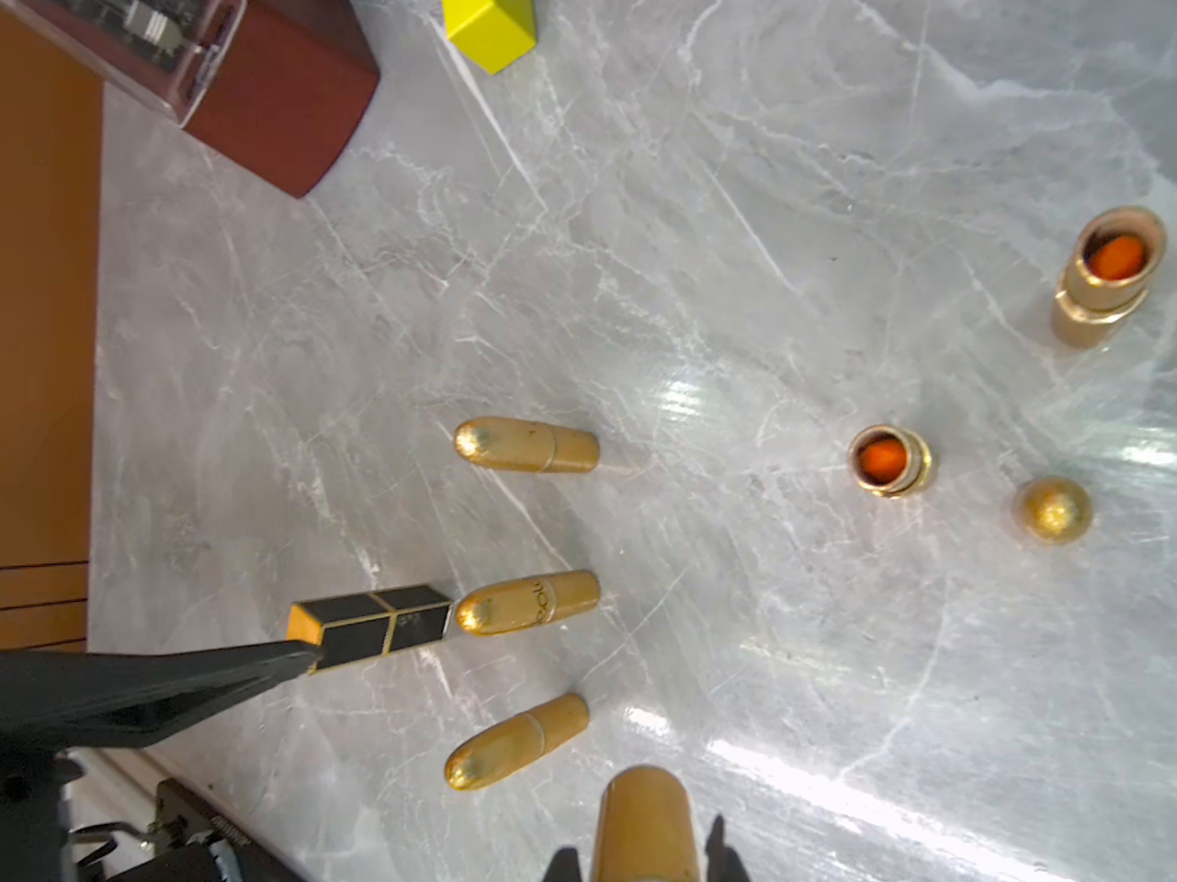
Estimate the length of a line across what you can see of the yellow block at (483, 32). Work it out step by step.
Real size ≈ 4.0 cm
Opposite edges: (446, 32), (536, 32)
Size in the image = 536 − 446 = 90 px
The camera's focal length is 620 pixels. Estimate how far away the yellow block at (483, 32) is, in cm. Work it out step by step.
Depth = focal length × real size ÷ size in the image = 620 × 4.0 ÷ 90 = 27.6 cm
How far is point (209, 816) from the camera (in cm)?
45.3
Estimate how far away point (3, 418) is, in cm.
51.9
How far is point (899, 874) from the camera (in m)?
0.22
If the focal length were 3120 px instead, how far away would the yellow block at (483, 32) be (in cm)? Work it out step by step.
Depth = focal length × real size ÷ size in the image = 3120 × 4.0 ÷ 90 = 138.7 cm
